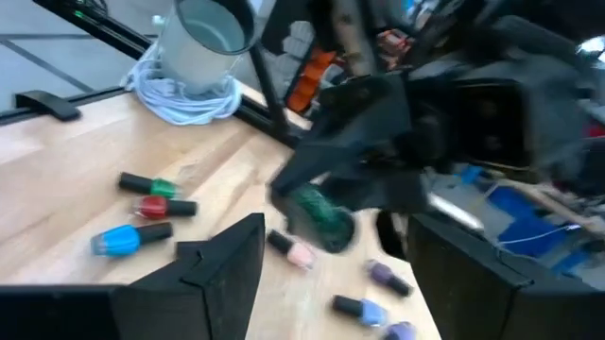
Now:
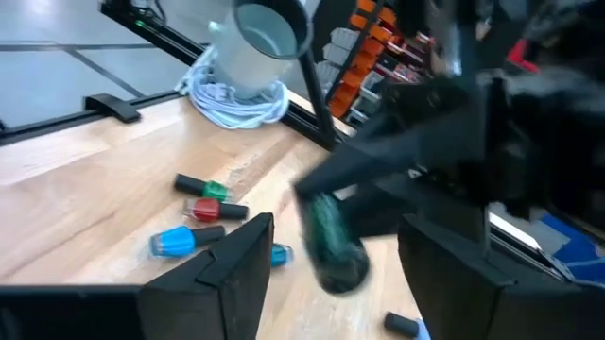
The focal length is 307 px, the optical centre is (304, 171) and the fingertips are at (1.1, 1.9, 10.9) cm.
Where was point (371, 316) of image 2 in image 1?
[320, 300]
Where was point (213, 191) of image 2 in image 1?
[160, 188]
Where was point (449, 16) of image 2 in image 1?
[359, 30]
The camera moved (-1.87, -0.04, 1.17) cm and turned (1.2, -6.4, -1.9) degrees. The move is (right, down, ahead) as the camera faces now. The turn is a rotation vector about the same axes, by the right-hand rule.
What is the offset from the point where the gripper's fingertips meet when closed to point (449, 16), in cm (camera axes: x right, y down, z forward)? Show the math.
Match in image 1: (359, 30)
Lens distortion: small
With the camera's turn undone = (359, 30) rotated by (-1.2, 6.4, 1.9) degrees = (399, 36)
Parallax in x = 399 − 449 = -50 px
Pixels from centre = 399 − 304 = 95 px
Depth = (focal length × move right − pixels from centre × move ahead) / parallax = (307 × (-1.87) − 95 × 1.17) / (-50) = (-574.09 − 111.15) / (-50) = -685.24 / (-50) = 13.7 cm
Right of the camera ≈ 6.6 cm
Down from the camera ≈ -7.0 cm
From the fingertips = (right, down, depth) − fingertips = (6.6, -7.0, 13.7) − (1.1, 1.9, 10.9) = (5.5, -8.9, 2.8) cm
Between the fingers? no
